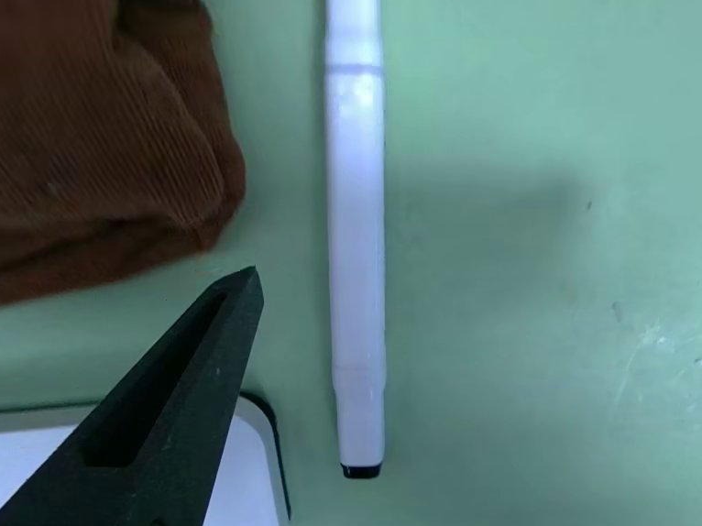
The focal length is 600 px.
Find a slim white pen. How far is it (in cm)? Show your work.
Pixel: (346, 190)
Opposite edges: (328, 228), (383, 227)
Span in pixels = √((383 − 328)² + (228 − 227)²) = 55 px
Actual span ≈ 1.5 cm
Distance from the camera = focal length × actual span ÷ span in pixels = 600 × 1.5 ÷ 55 = 16.4 cm
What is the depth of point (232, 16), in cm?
16.0
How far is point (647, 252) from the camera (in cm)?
17.3
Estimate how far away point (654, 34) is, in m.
0.159
